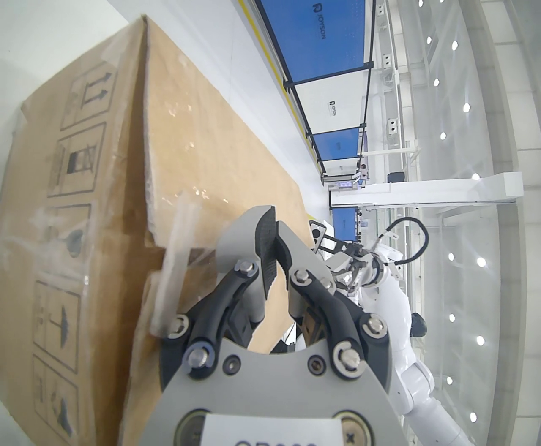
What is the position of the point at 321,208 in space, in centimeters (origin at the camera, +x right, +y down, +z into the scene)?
(133.4, -40.8, 592.3)

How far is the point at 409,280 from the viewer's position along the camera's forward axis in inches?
333.28

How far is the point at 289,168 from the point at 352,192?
4.878 meters

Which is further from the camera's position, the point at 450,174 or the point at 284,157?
the point at 450,174

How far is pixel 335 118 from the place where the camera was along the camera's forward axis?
3.355 m

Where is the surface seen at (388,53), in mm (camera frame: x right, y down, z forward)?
(4207, -6406, 7159)

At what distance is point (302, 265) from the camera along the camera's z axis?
99mm

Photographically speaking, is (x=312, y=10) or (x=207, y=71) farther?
(x=312, y=10)

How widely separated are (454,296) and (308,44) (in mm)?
9768

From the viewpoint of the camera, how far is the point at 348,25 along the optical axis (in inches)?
74.00

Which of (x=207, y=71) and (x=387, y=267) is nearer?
(x=387, y=267)

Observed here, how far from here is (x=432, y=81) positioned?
7.197m

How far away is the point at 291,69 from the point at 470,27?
8609 mm

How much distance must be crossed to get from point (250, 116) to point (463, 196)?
743.2cm

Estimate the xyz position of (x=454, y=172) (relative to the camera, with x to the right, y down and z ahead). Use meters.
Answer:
(6.576, -1.840, 7.128)

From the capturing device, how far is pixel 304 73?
250.4 cm

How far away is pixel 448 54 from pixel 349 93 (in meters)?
7.764

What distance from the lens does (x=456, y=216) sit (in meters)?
7.532

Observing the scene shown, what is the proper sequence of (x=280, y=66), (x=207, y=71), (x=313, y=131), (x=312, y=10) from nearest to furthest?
(x=207, y=71) < (x=312, y=10) < (x=280, y=66) < (x=313, y=131)

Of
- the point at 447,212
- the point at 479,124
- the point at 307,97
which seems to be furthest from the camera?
the point at 447,212

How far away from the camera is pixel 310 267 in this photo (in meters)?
0.098

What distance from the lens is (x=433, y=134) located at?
7.380 m

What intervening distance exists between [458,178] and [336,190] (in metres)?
4.464
